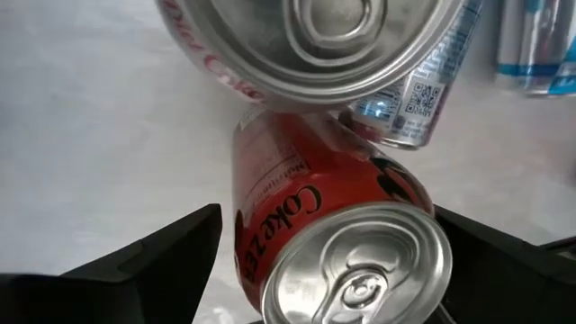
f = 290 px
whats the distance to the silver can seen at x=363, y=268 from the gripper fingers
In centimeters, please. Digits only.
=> 3.8
